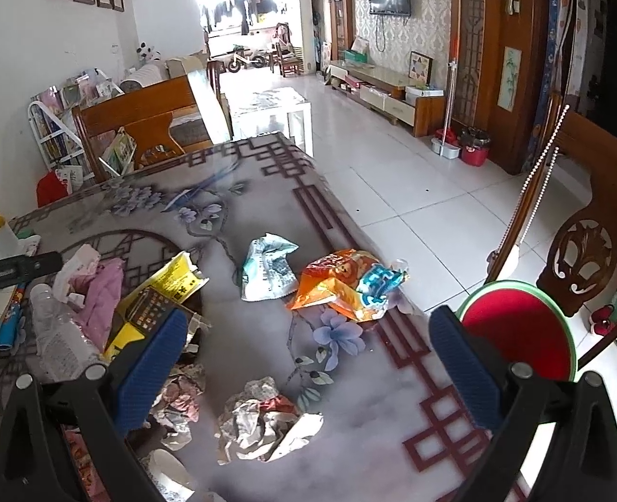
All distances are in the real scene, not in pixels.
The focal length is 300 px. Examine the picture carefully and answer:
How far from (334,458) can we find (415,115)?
2528mm

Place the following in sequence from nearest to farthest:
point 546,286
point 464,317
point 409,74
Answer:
point 464,317, point 546,286, point 409,74

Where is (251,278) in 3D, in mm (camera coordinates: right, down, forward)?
(-67, 33, 346)

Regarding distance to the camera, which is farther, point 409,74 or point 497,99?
point 409,74

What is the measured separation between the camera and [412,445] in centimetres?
21.7

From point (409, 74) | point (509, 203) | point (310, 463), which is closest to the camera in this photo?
point (310, 463)

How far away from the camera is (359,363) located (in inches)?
11.26

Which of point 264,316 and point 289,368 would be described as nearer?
point 289,368

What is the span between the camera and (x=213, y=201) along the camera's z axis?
1.667ft

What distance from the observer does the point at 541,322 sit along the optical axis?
39.1cm

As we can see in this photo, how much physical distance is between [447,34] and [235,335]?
274.4 cm

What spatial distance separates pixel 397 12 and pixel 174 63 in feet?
7.973

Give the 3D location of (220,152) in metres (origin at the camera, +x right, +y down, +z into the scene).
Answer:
(-0.209, -0.228, 0.651)

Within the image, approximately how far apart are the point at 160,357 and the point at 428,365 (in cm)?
26.8

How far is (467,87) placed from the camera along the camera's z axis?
1844mm

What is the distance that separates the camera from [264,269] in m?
0.350

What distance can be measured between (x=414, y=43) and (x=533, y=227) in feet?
6.815

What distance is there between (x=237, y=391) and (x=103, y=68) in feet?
7.504

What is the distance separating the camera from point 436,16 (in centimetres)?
180.8

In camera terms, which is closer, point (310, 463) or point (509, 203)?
point (310, 463)

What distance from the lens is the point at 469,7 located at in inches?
55.35

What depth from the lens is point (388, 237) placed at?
4.869 feet

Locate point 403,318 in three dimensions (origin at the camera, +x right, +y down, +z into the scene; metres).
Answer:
(0.107, 0.078, 0.318)
